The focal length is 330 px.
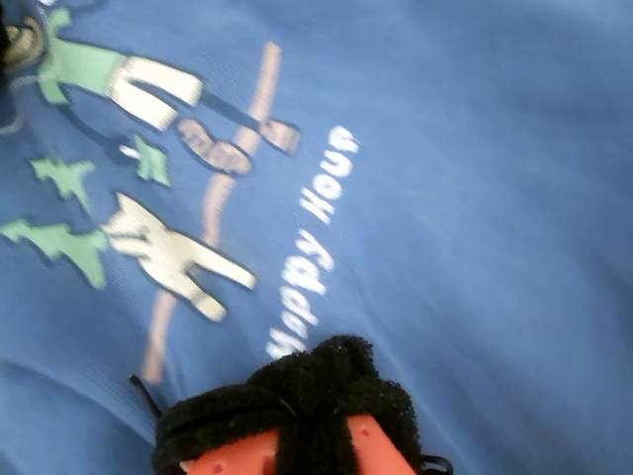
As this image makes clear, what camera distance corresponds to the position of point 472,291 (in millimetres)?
99

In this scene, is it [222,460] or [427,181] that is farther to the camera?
[427,181]

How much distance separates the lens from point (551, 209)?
10.3 cm

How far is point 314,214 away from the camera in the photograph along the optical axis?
0.368 feet

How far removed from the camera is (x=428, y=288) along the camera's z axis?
0.332 ft

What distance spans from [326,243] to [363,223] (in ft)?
0.044

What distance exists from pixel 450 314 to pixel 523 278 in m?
0.024

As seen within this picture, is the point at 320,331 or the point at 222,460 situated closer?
the point at 222,460

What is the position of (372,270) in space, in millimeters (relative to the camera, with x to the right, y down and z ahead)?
(26, 11, 105)

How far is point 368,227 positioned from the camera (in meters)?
0.108

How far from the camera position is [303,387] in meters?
0.081

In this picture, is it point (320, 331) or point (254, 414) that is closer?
point (254, 414)

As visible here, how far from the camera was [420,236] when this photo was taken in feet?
0.342

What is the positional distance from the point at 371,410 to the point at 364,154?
7.6 cm

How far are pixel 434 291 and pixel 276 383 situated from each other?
0.054 meters

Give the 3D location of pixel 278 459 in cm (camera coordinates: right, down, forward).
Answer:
(-0.2, 4.4, 6.7)

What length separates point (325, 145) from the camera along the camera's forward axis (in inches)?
4.61

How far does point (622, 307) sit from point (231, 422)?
0.113 meters

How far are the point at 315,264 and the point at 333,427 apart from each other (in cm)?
4.7

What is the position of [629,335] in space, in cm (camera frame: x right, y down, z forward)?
(9.7, 2.8, 9.4)

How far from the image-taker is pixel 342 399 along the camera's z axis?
0.081 meters
